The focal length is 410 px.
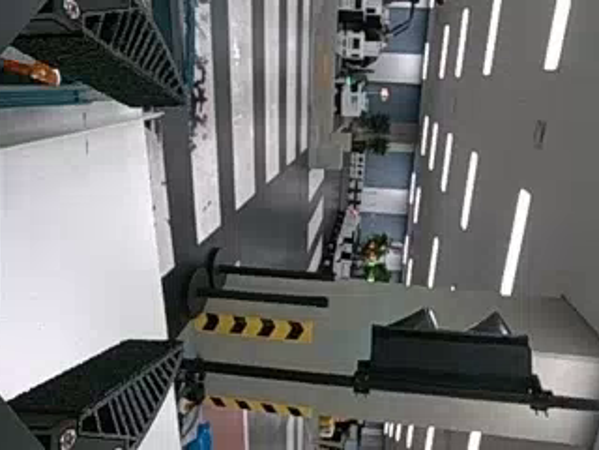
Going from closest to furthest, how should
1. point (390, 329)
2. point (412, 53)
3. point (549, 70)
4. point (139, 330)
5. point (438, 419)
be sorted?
point (139, 330)
point (390, 329)
point (438, 419)
point (549, 70)
point (412, 53)

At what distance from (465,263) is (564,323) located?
12.181ft

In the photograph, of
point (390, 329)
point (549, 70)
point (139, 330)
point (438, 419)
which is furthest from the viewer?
point (549, 70)

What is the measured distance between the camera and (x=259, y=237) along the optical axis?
423.2cm

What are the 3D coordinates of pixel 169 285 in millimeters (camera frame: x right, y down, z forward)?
(-747, 354, 2435)

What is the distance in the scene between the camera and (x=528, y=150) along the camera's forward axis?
401.5 centimetres

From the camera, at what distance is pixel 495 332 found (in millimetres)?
1897

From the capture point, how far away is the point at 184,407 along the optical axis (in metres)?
2.62

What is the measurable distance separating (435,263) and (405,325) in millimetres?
7175

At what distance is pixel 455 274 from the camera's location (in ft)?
22.38

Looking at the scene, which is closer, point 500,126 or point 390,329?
point 390,329

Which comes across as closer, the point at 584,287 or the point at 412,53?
the point at 584,287

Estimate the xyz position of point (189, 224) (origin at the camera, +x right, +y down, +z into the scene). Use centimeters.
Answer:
(-68.2, -0.6, 263.5)

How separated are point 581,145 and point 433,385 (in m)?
2.40

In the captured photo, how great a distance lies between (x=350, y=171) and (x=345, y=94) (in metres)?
6.64

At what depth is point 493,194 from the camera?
511.7 cm

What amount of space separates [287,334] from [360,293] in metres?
0.74

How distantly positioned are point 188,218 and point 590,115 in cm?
298.2

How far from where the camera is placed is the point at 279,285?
133.79 inches

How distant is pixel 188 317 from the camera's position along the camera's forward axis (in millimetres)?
2726

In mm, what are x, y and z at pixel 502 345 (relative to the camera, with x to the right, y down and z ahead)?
(916, 546, 1747)

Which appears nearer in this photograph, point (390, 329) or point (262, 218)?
point (390, 329)

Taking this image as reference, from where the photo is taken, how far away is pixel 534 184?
3804 millimetres
